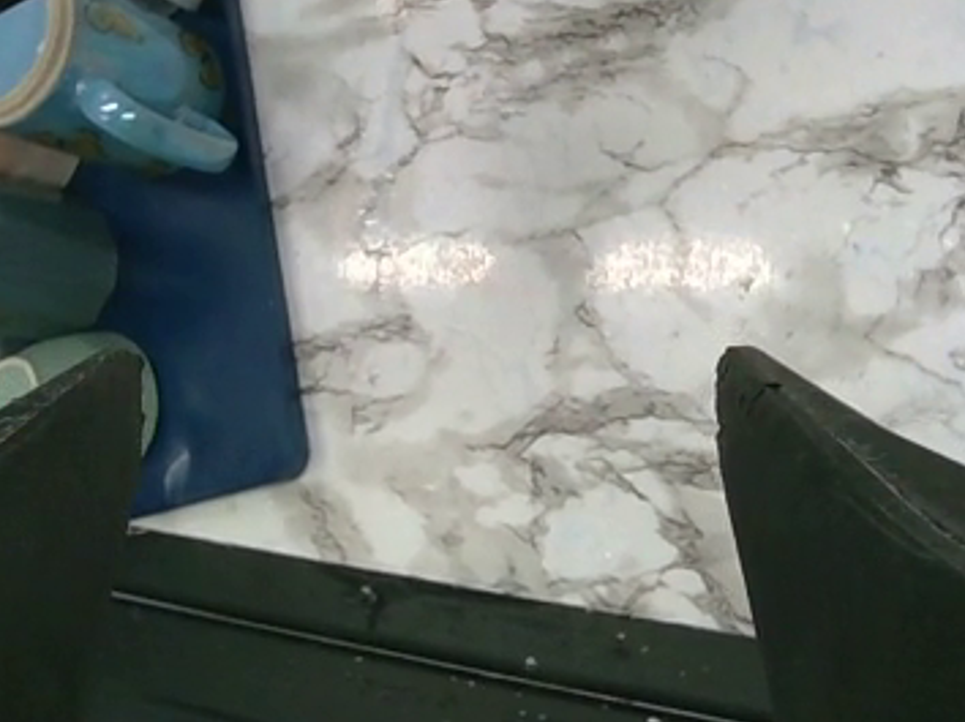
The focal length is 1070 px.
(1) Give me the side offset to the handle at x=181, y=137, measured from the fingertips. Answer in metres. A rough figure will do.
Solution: 0.13 m to the left
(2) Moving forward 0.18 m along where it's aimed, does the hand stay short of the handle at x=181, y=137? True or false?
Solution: true
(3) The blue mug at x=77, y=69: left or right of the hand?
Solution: left
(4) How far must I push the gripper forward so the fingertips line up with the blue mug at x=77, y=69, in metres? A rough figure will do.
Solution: 0.28 m
